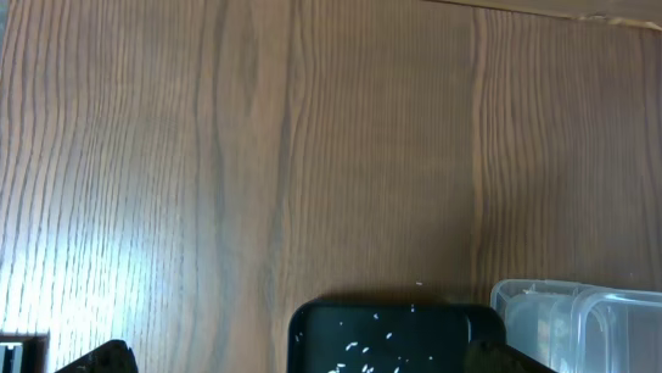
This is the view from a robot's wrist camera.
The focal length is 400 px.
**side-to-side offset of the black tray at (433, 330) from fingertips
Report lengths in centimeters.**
About 13 centimeters to the right, I think.

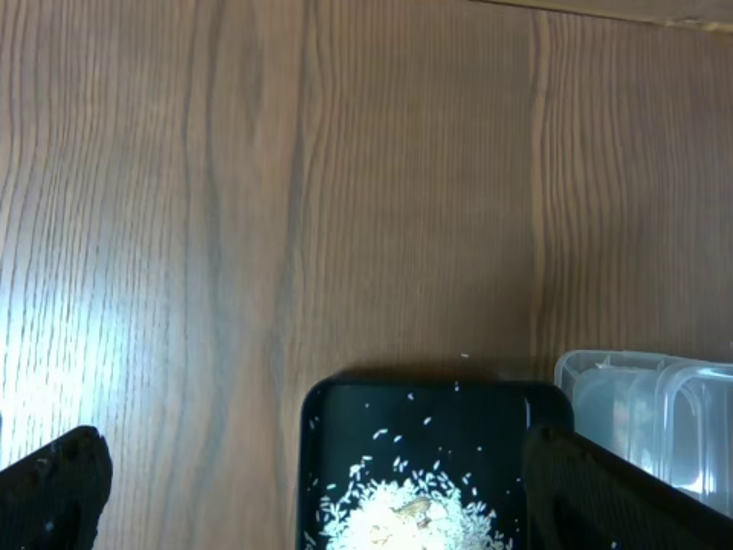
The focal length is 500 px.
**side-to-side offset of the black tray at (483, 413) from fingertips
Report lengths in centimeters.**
About 13 centimeters to the right, I think.

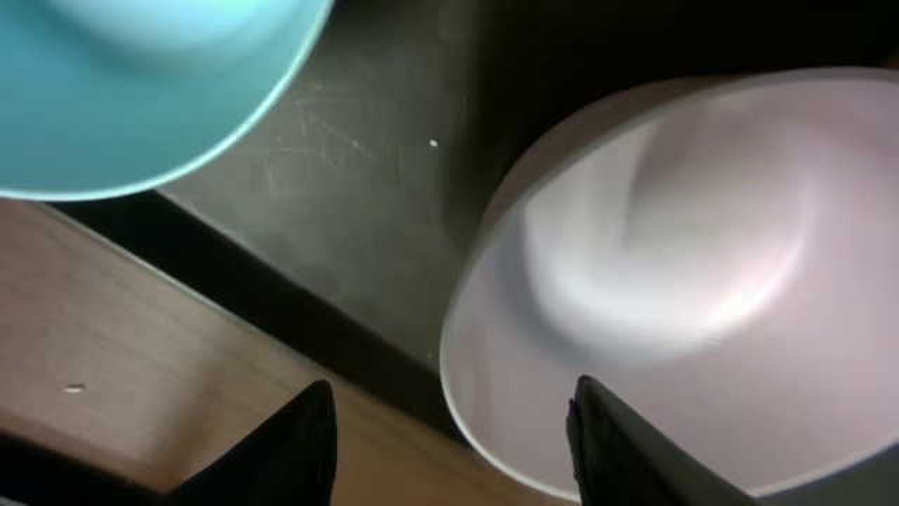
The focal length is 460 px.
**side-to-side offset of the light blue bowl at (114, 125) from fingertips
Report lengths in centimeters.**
About 7 centimeters to the left, I think.

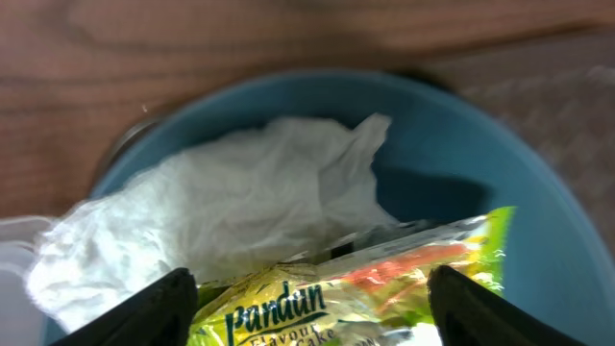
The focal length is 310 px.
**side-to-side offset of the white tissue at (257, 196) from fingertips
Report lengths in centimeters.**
About 2 centimeters to the left, I think.

